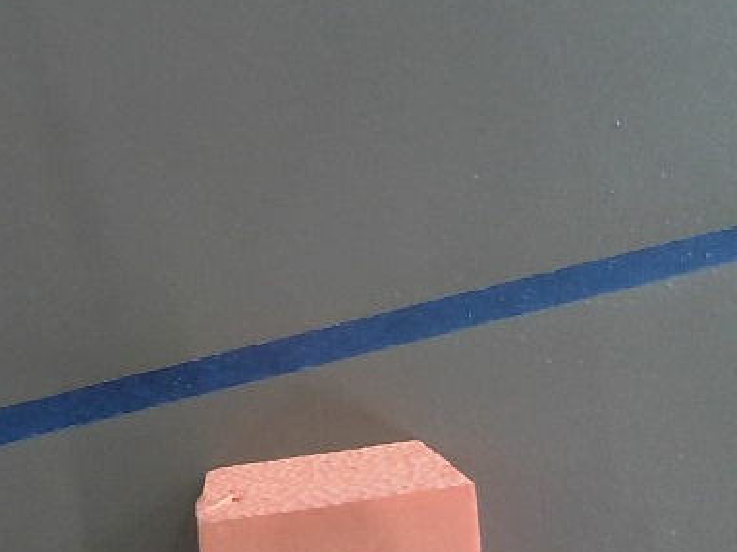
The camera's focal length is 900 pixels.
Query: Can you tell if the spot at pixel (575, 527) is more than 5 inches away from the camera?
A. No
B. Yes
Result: B.
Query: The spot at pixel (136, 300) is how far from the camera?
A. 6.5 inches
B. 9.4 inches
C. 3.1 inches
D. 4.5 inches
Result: B.
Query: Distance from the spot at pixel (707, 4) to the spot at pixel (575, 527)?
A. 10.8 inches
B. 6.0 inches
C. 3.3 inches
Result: B.
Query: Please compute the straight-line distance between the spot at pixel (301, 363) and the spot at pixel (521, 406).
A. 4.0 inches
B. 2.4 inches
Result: B.
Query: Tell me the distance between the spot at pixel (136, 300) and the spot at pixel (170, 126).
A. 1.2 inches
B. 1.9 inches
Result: B.
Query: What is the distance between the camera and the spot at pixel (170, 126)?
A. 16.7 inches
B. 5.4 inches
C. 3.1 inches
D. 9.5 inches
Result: D.
